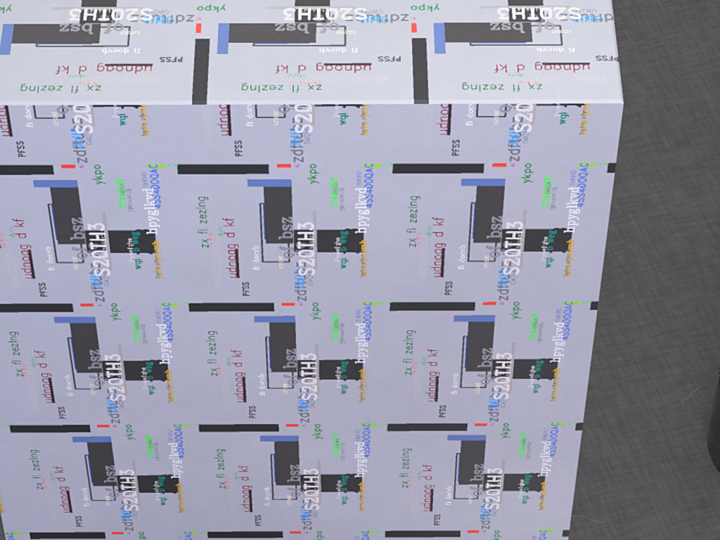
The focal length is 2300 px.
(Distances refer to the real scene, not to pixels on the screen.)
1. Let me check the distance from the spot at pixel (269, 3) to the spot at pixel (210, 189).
57 mm
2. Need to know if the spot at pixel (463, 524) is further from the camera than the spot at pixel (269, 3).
yes
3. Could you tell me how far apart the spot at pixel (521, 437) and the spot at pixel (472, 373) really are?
39 mm
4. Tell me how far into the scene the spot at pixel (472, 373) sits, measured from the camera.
739 mm
